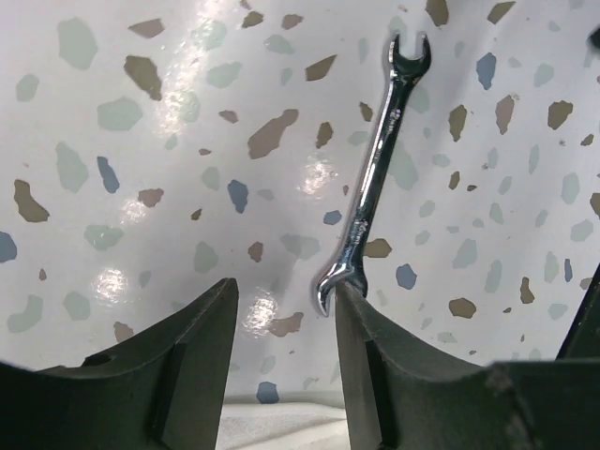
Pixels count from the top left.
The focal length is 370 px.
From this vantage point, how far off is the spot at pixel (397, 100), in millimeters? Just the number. 187
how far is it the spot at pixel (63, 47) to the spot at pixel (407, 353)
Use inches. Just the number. 6.8
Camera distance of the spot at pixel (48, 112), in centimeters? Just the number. 15.0
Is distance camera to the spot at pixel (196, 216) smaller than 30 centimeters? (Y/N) Y
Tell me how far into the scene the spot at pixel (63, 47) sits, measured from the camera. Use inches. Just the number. 5.8
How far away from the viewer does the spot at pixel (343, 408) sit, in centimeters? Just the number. 20.8
